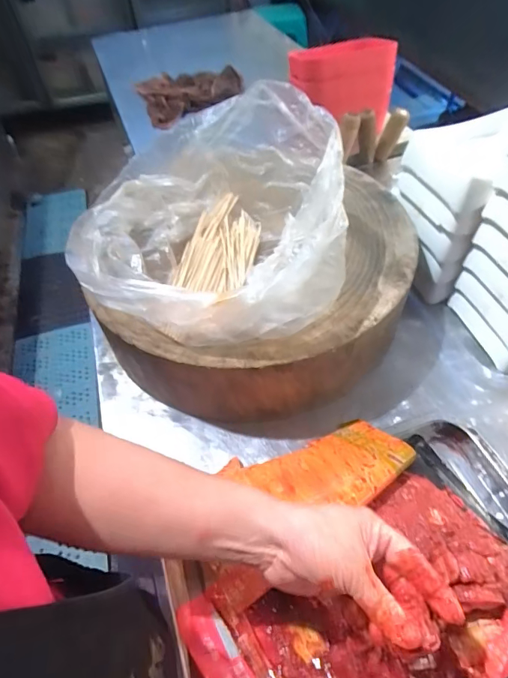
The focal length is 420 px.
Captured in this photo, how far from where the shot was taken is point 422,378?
51.1 centimetres

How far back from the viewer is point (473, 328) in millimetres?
544

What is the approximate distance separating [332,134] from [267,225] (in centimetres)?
14.2

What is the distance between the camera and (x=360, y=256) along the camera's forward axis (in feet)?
1.64

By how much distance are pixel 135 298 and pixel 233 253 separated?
0.13 m

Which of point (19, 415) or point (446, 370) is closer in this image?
point (19, 415)

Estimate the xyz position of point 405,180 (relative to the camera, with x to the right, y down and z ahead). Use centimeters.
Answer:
(20.5, -21.4, 57.3)

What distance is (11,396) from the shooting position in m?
0.28

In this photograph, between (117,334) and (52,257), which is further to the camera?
(52,257)

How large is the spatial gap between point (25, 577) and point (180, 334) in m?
0.25

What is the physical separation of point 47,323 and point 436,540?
160.9 cm

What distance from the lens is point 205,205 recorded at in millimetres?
527

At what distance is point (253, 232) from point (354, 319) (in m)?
0.17

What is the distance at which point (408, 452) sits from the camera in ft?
1.35

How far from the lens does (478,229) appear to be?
490 mm

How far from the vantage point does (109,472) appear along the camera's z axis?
0.31 meters

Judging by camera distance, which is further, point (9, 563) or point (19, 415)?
point (19, 415)

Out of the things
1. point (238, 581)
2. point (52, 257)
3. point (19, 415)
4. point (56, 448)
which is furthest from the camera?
point (52, 257)

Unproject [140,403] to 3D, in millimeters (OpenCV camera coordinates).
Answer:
(-137, 77, 513)

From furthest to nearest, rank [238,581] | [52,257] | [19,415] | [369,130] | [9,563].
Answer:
[52,257] > [369,130] > [238,581] > [19,415] > [9,563]

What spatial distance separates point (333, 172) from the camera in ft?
1.37

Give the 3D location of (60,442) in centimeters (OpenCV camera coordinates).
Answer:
(-14.3, 7.6, 31.2)

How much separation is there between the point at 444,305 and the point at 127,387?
1.430 feet
